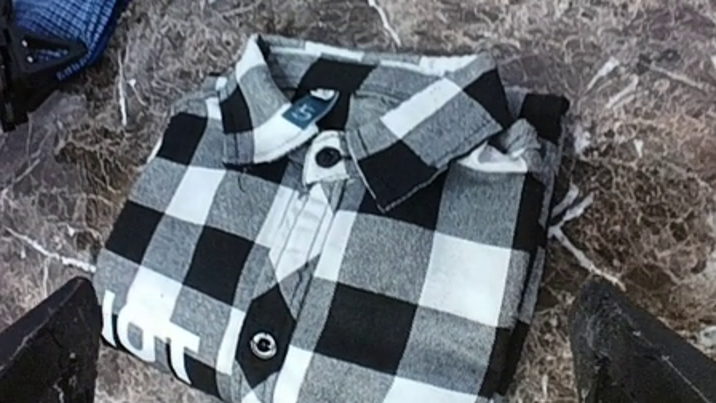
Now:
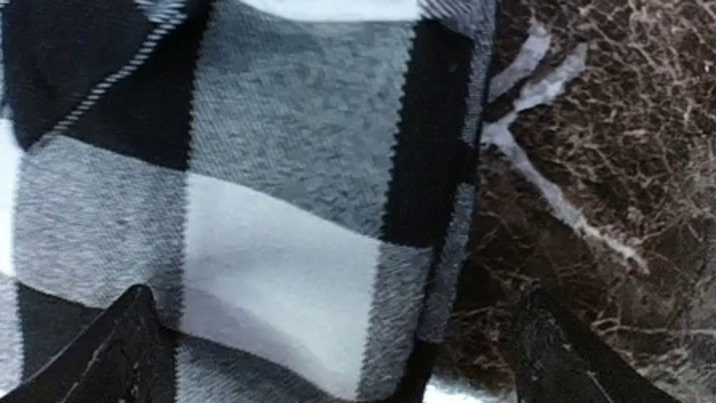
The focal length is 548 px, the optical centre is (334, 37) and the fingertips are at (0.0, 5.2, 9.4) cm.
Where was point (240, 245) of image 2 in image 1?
[452, 263]
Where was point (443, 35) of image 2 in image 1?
[534, 180]
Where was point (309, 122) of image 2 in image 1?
[485, 210]
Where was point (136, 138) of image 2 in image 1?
[414, 216]
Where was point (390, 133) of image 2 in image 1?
[516, 211]
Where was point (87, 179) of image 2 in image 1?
[389, 233]
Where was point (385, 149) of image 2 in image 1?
[514, 216]
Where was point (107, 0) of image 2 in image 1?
[411, 161]
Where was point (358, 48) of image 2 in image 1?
[505, 183]
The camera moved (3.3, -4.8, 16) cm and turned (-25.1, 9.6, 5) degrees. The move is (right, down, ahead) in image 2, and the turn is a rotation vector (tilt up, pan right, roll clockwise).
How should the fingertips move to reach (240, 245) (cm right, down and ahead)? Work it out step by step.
Match in image 1: (452, 263)
Lens distortion: too large to triangulate
Estimated depth ≈ 9.1 cm
Right of the camera ≈ -1.7 cm
Down from the camera ≈ 3.7 cm
From the fingertips = (right, down, depth) − fingertips = (-1.7, 3.7, 9.1) − (0.0, 5.2, 9.4) = (-1.7, -1.5, -0.3) cm
Between the fingers? maybe
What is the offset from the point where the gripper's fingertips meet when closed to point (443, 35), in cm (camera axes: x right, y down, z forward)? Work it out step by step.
Match in image 1: (534, 180)
Lens distortion: too large to triangulate
Estimated depth ≈ 8.5 cm
Right of the camera = (x − centre x) × depth ÷ focal length = (443 − 334) × 8.5 ÷ 548 = 1.7 cm
Down from the camera = (y − centre y) × depth ÷ focal length = (35 − 37) × 8.5 ÷ 548 = 0.0 cm
From the fingertips = (right, down, depth) − fingertips = (1.7, 0.0, 8.5) − (0.0, 5.2, 9.4) = (1.7, -5.2, -0.9) cm
Between the fingers? no
